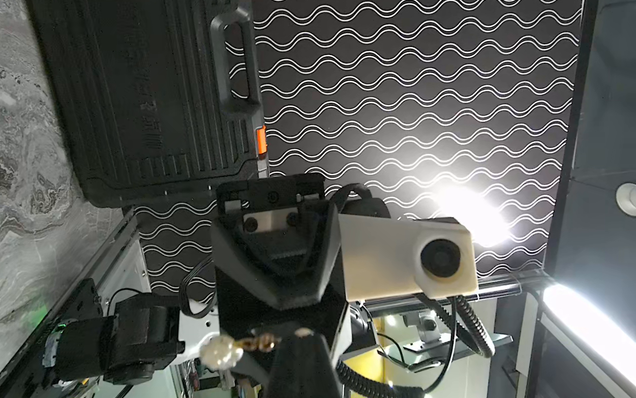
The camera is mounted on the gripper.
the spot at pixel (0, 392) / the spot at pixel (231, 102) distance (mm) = 387
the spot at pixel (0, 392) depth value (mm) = 344
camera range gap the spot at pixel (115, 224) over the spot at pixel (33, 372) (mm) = 232
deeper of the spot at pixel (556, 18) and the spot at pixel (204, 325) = spot at pixel (556, 18)
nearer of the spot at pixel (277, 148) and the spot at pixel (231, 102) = spot at pixel (231, 102)
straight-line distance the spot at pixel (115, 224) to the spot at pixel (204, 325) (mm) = 280
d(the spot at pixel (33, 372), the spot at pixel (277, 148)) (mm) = 461
